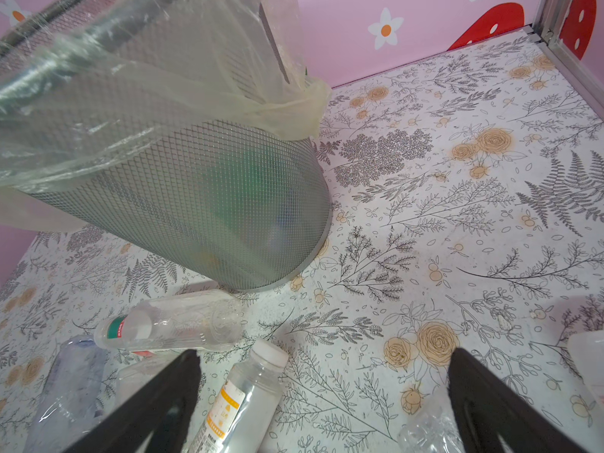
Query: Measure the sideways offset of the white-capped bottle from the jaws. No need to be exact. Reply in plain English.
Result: Something like 0.07 metres to the left.
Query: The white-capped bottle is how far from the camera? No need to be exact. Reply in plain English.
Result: The white-capped bottle sits about 0.25 metres away.
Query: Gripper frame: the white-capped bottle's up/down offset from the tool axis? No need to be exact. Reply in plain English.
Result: 0.15 metres down in the tool frame.
